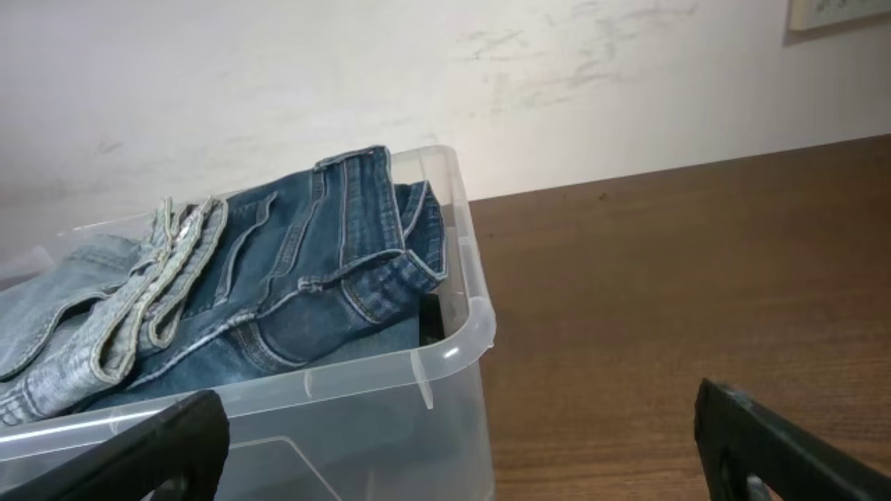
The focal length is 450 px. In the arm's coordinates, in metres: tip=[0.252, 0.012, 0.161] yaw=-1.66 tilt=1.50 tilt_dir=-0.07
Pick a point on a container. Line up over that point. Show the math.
Container: pixel (348, 383)
Spot straight below the gripper: below the picture
Offset right in the picture ~ -0.048 m
Offset up in the picture ~ 0.066 m
Picture right, in the arm's axes = (cos(yaw), sin(yaw)) = (cos(-1.66), sin(-1.66)) = (-0.089, -0.996)
Picture up, in the arm's axes = (-sin(yaw), cos(yaw)) = (0.996, -0.089)
Move = offset right * picture right + offset up * picture up = -0.048 * (-0.089, -0.996) + 0.066 * (0.996, -0.089) = (0.070, 0.042) m
Goal = tip + move = (0.252, 0.012) + (0.070, 0.042) = (0.322, 0.054) m
Distance to move = sqrt(0.070**2 + 0.042**2) = 0.082 m
Lined up already (within 0.02 m)? 0.082 >= 0.02, so no
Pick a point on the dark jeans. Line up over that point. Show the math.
Dark jeans: pixel (308, 279)
Spot straight below the gripper: below the picture
Offset right in the picture ~ -0.083 m
Offset up in the picture ~ 0.141 m
Picture right, in the arm's axes = (cos(yaw), sin(yaw)) = (cos(-1.66), sin(-1.66)) = (-0.089, -0.996)
Picture up, in the arm's axes = (-sin(yaw), cos(yaw)) = (0.996, -0.089)
Move = offset right * picture right + offset up * picture up = -0.083 * (-0.089, -0.996) + 0.141 * (0.996, -0.089) = (0.148, 0.070) m
Goal = tip + move = (0.252, 0.012) + (0.148, 0.070) = (0.400, 0.082) m
Distance to move = sqrt(0.148**2 + 0.070**2) = 0.164 m
Lined up already (within 0.02 m)? 0.164 >= 0.02, so no
